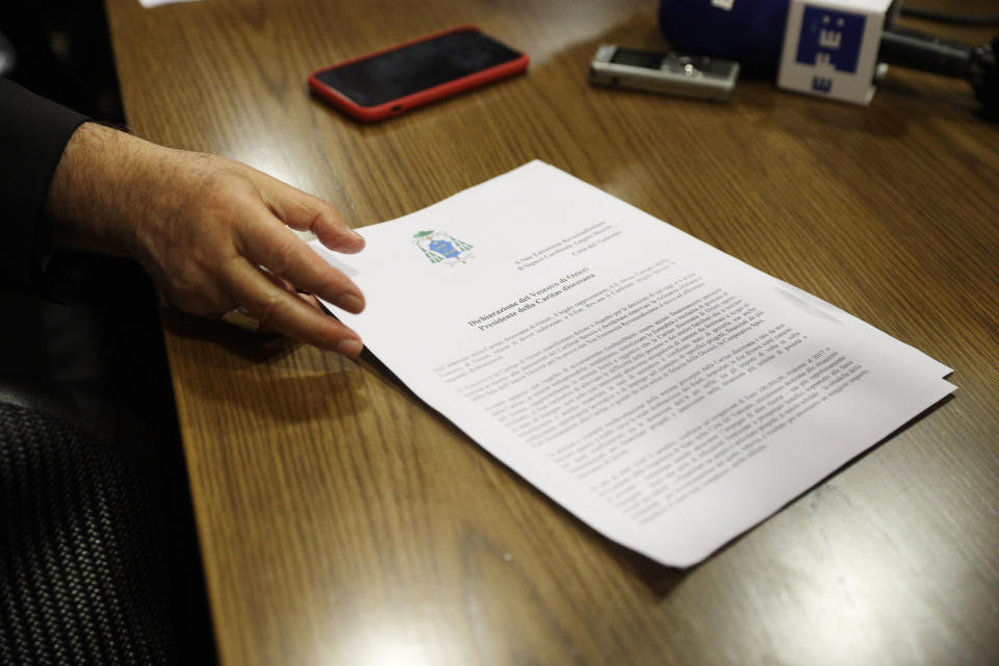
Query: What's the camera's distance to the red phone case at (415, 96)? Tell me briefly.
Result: The camera is separated from the red phone case at (415, 96) by 795 millimetres.
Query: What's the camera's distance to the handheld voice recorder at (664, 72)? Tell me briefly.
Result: The camera is separated from the handheld voice recorder at (664, 72) by 815 millimetres.
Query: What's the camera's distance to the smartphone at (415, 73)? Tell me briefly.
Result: The camera is separated from the smartphone at (415, 73) by 820 millimetres.
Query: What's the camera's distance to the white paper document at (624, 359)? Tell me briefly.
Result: The camera is separated from the white paper document at (624, 359) by 619 millimetres.
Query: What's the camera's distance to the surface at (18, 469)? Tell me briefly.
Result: The camera is separated from the surface at (18, 469) by 560 millimetres.
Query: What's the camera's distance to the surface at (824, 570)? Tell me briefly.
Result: The camera is separated from the surface at (824, 570) by 544 millimetres.
